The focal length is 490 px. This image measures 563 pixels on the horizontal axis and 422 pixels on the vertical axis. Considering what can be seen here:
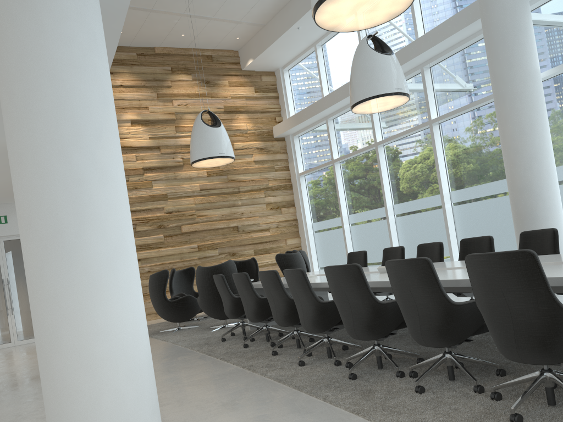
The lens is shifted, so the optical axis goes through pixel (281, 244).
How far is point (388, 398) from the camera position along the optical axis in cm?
344

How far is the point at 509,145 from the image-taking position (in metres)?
7.02

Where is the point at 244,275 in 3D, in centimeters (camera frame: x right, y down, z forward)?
(-46, 38, 605)

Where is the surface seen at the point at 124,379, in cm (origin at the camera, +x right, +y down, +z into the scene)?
(-92, 79, 285)

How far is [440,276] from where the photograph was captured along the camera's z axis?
4.15m

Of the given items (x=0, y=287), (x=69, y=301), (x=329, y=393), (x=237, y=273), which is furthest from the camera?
(x=0, y=287)

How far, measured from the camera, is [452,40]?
27.4ft

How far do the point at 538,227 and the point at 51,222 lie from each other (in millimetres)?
6388

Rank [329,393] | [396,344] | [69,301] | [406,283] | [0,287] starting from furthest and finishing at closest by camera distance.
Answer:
1. [0,287]
2. [396,344]
3. [329,393]
4. [406,283]
5. [69,301]

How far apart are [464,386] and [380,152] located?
7.83m

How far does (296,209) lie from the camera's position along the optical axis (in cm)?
1348

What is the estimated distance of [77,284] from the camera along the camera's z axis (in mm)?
2770

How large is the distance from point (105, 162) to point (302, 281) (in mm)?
2277

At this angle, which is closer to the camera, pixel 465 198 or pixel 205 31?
pixel 465 198

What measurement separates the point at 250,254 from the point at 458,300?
6.45 meters

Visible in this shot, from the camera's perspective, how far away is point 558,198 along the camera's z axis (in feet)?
22.5

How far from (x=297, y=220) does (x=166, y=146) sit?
3978 millimetres

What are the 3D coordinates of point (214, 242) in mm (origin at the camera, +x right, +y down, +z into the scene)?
(-1718, -55, 12437)

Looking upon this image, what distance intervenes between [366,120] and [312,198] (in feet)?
9.36

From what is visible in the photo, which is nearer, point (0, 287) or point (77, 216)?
point (77, 216)

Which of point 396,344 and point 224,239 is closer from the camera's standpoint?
point 396,344

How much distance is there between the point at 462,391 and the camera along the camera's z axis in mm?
3364

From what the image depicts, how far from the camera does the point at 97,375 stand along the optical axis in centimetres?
277
